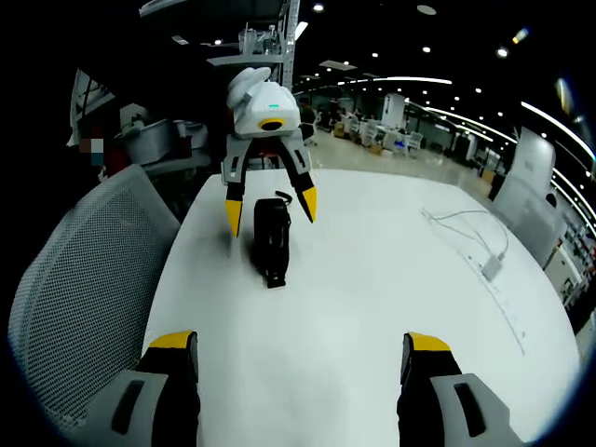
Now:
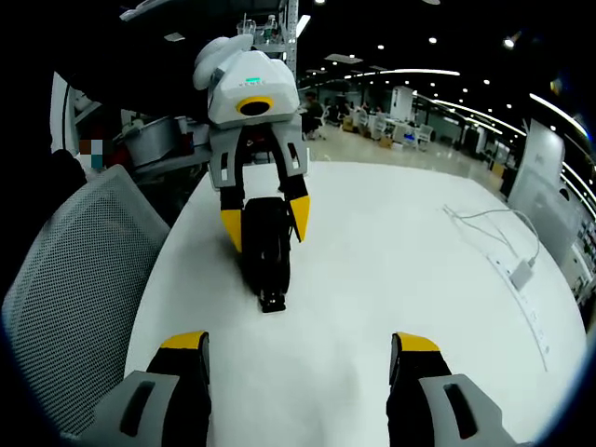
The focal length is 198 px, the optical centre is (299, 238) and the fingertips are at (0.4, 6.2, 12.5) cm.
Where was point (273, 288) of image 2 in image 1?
[276, 269]
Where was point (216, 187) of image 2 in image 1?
[225, 181]
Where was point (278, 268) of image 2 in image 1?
[281, 252]
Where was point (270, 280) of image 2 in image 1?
[273, 263]
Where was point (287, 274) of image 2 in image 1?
[286, 258]
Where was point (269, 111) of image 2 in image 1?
[281, 128]
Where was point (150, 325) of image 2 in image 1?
[165, 310]
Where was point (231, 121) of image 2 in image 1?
[251, 133]
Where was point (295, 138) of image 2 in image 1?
[299, 146]
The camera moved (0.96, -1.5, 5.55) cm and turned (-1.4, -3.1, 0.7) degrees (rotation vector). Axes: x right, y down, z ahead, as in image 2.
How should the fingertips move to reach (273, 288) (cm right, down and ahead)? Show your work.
Same point in image 1: (276, 269)
Lens distortion: small
Corrected for the turn = (276, 269) rotated by (1.4, 3.1, -0.7) degrees = (287, 264)
Parallax in y = 264 - 288 = -24 px
Pixels from centre = 264 - 238 = 26 px
Depth = (focal length * move down - pixels from centre * move ahead) / parallax = (198 * (-1.5) - 26 * 5.55) / (-24) = (-297 - 144.3) / (-24) = -441.3 / (-24) = 18.4 cm
Right of the camera ≈ -2.5 cm
Down from the camera ≈ 4.9 cm
Offset = (right, down, depth) - fingertips = (-2.5, 4.9, 18.4) - (0.4, 6.2, 12.5) = (-2.9, -1.3, 5.9) cm
Between the fingers? no
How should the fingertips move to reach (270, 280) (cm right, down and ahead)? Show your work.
Same point in image 1: (273, 263)
Lens distortion: small
Corrected for the turn = (273, 263) rotated by (1.4, 3.1, -0.7) degrees = (284, 258)
Parallax in y = 258 - 280 = -22 px
Pixels from centre = 258 - 238 = 20 px
Depth = (focal length * move down - pixels from centre * move ahead) / parallax = (198 * (-1.5) - 20 * 5.55) / (-22) = (-297 - 111) / (-22) = -408 / (-22) = 18.5 cm
Right of the camera ≈ -2.8 cm
Down from the camera ≈ 4.1 cm
Offset = (right, down, depth) - fingertips = (-2.8, 4.1, 18.5) - (0.4, 6.2, 12.5) = (-3.2, -2.1, 6.0) cm
Between the fingers? no
